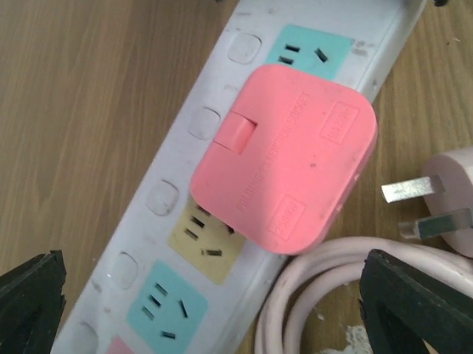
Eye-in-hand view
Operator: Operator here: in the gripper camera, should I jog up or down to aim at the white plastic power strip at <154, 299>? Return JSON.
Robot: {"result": "down"}
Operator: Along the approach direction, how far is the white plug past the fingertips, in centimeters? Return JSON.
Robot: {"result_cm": 2.6}
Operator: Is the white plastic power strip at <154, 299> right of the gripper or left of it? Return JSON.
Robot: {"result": "left"}
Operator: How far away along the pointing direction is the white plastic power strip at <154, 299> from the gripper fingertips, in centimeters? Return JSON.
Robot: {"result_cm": 3.8}
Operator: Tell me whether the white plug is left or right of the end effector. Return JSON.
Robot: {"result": "right"}
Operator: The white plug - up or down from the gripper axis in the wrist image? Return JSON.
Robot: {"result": "up"}
